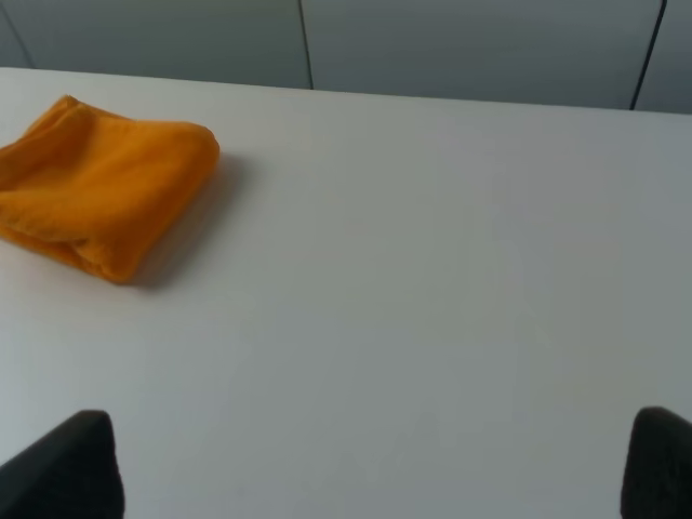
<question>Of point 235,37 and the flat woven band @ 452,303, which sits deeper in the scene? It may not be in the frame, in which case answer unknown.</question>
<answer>unknown</answer>
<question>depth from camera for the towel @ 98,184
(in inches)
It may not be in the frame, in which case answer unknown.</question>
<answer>22.6 inches.</answer>
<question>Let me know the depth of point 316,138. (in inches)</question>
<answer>25.4 inches.</answer>
